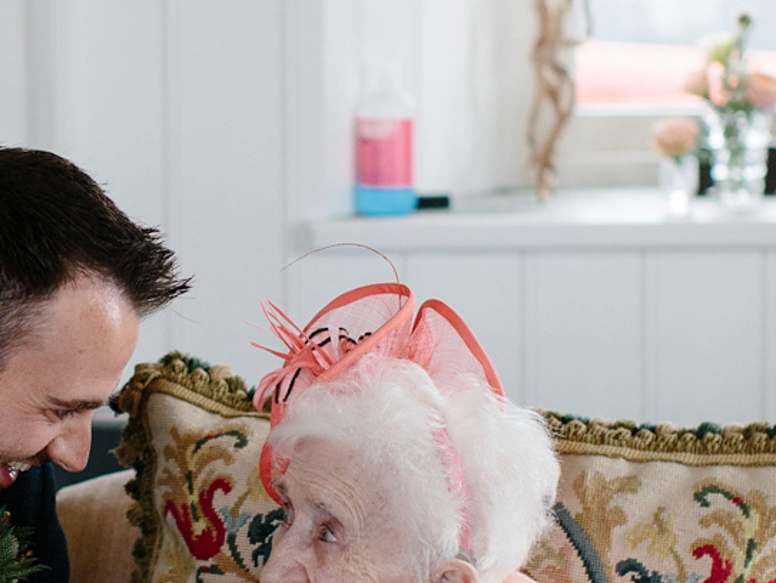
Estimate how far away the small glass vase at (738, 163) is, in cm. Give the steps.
Opposite edges: (738, 109), (738, 208)
Actual span ≈ 15.6 cm
Span in pixels = 208 - 109 = 99 px
Focal length ≈ 1710 px
Distance = focal length * actual span / span in pixels = 1710 * 15.6 / 99 = 269.5 cm
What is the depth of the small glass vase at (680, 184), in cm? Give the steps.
Opposite edges: (677, 156), (679, 216)
Actual span ≈ 9.6 cm
Span in pixels = sqrt((679 - 677)^2 + (216 - 156)^2) = 60 px
Distance = focal length * actual span / span in pixels = 1710 * 9.6 / 60 = 273.6 cm
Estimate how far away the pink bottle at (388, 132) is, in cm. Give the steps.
Opposite edges: (385, 68), (385, 216)
Actual span ≈ 22.9 cm
Span in pixels = 216 - 68 = 148 px
Distance = focal length * actual span / span in pixels = 1710 * 22.9 / 148 = 264.6 cm
